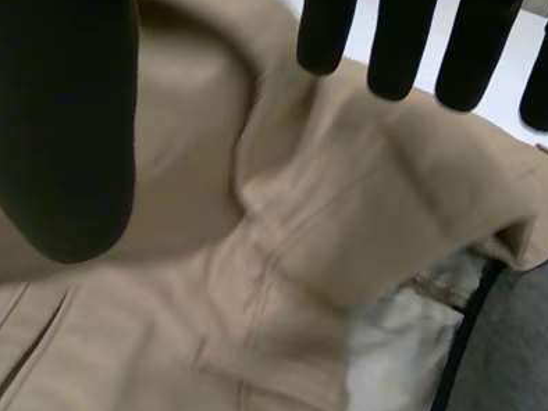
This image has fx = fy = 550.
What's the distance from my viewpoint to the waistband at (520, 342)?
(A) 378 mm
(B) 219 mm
(B) 219 mm

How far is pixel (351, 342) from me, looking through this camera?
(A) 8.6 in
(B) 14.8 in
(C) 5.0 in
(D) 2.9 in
(A) 8.6 in

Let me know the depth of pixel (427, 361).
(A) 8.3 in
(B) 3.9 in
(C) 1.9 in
(A) 8.3 in

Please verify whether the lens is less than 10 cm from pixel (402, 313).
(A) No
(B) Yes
(A) No

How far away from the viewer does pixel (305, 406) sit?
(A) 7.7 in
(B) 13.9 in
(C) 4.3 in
(A) 7.7 in

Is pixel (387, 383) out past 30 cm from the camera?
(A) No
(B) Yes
(A) No

